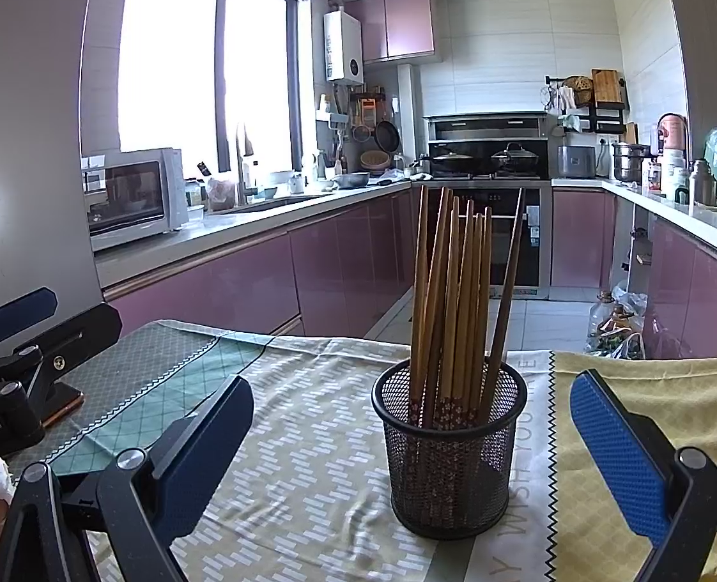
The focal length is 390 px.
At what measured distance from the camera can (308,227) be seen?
1.481 metres

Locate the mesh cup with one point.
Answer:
[447, 457]

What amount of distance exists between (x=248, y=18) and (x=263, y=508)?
2.502m

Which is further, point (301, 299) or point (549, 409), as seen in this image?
point (301, 299)

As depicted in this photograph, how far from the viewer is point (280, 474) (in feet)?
0.951

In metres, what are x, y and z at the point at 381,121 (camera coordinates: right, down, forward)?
(0.160, -1.341, 2.904)

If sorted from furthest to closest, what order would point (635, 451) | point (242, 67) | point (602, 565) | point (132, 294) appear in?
point (242, 67) > point (132, 294) > point (602, 565) > point (635, 451)

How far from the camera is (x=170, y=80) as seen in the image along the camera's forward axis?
4.898 ft

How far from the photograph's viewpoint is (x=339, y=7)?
2326 millimetres

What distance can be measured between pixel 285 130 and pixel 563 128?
196.8cm

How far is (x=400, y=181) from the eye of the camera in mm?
2346

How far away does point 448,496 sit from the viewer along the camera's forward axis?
0.201 meters

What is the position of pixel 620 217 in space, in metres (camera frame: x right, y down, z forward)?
(1.344, -0.371, 1.673)

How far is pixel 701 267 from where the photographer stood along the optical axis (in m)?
0.682

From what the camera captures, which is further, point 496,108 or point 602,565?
point 496,108

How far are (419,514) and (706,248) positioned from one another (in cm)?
91.1

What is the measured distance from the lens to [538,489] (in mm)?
235

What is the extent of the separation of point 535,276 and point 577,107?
1.308 metres
